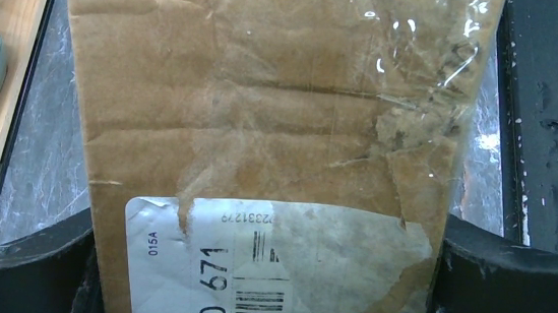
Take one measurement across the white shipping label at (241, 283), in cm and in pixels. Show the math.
Real span ≈ 5.3 cm
Endpoints: (130, 283), (392, 283)
Span in pixels = 392 - 130 = 262 px
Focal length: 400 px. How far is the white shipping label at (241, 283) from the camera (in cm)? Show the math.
Depth = focal length × real span / span in pixels = 400 × 5.3 / 262 = 8.1 cm
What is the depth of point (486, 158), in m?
0.213
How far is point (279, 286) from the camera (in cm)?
8.0
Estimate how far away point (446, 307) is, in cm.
7.8
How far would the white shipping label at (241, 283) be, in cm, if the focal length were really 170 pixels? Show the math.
Depth = focal length × real span / span in pixels = 170 × 5.3 / 262 = 3.4 cm
